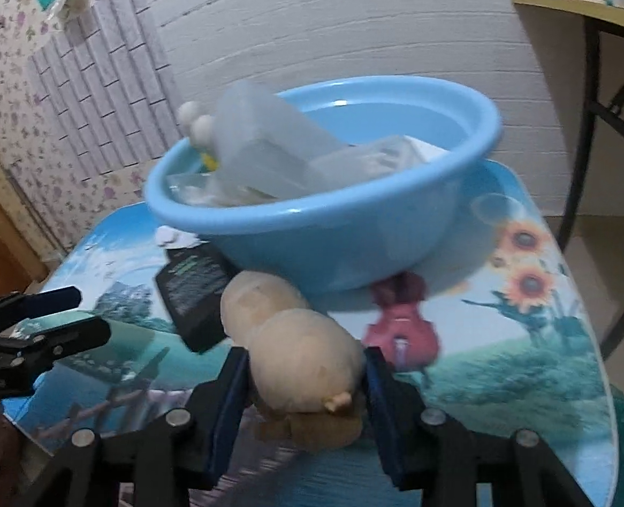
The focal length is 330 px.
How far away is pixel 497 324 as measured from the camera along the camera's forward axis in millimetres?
167

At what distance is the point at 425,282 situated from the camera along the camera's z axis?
206 mm

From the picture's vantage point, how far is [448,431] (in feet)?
0.218

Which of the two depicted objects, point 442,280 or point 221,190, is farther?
point 442,280

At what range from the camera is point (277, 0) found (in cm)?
60.2

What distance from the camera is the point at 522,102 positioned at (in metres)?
0.645

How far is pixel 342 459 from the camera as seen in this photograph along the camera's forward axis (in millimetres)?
133

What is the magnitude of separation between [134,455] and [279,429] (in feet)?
0.172

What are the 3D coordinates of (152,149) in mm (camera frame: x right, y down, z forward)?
(-520, -347, 951)

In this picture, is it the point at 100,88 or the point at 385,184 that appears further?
the point at 100,88

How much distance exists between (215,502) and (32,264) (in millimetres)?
2223

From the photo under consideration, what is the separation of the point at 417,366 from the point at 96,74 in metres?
1.147

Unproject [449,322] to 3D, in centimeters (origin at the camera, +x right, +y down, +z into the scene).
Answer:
(8.1, 4.0, 17.8)

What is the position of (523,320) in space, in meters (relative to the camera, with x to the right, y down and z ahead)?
(0.126, 0.038, 0.163)

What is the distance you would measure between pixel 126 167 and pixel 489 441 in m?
1.240

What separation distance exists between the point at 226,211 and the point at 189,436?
9.3cm

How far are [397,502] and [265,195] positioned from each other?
0.162 metres

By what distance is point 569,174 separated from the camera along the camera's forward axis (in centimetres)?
73.0

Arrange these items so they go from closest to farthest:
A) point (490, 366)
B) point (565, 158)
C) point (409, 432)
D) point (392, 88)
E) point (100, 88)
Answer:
point (409, 432), point (490, 366), point (392, 88), point (565, 158), point (100, 88)

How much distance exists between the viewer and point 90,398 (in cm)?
19.1

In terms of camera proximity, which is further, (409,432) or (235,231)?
(235,231)

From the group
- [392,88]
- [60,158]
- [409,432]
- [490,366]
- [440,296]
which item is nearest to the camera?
[409,432]

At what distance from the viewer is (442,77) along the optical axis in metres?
0.665
